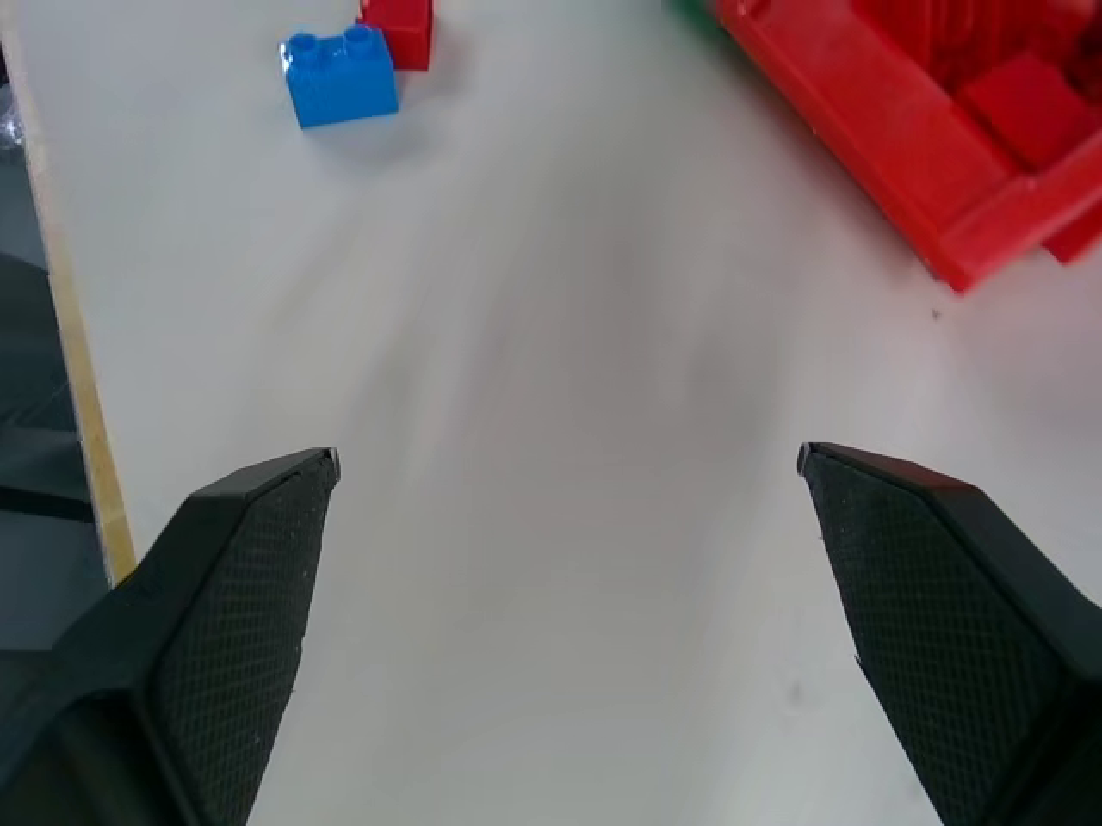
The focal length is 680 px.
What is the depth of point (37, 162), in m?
0.20
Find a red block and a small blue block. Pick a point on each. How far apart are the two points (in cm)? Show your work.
Red block: at (403, 38), depth ≈ 21.3 cm
Small blue block: at (338, 76), depth ≈ 19.9 cm
Difference across the image ≈ 2.5 cm
Depth difference = 21.3 − 19.9 = 1.4 cm
Straight-line distance = √(difference across the image² + depth difference²) = √(2.5² + 1.4²) = 2.9 cm
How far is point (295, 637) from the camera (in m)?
0.09
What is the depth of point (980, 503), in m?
0.07
